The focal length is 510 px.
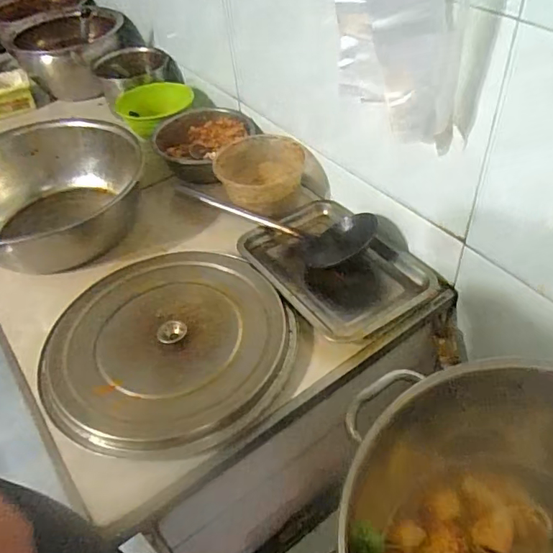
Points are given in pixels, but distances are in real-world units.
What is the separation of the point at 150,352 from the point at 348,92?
46.8 centimetres

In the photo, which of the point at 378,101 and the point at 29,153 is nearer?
the point at 378,101

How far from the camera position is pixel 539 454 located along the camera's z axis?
529mm

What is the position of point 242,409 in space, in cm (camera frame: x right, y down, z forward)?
(-4.3, 16.9, 64.2)

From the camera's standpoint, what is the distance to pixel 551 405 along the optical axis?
531 millimetres

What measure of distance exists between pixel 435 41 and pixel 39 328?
746 mm

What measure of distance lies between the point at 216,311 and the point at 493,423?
409mm

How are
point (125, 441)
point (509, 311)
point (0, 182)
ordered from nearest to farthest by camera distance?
1. point (125, 441)
2. point (509, 311)
3. point (0, 182)

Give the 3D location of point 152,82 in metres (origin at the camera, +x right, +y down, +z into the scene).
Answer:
(-0.283, -0.444, 1.190)

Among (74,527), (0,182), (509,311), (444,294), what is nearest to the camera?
(74,527)

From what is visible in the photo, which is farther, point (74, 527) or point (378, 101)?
point (378, 101)

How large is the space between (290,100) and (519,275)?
1.834 ft

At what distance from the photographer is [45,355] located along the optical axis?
753 mm

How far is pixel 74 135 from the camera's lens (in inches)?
40.60

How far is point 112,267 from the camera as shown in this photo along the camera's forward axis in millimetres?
890

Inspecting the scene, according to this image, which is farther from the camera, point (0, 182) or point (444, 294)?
point (0, 182)

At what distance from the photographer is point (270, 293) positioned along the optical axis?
770 millimetres

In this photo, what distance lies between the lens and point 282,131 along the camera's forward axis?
40.05 inches

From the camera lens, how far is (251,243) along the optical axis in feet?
2.936

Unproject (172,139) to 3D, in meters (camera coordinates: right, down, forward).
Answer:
(-0.220, -0.291, 1.097)

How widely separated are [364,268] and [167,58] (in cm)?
78.2

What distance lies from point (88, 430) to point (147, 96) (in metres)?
0.790

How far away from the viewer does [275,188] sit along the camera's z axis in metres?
0.885
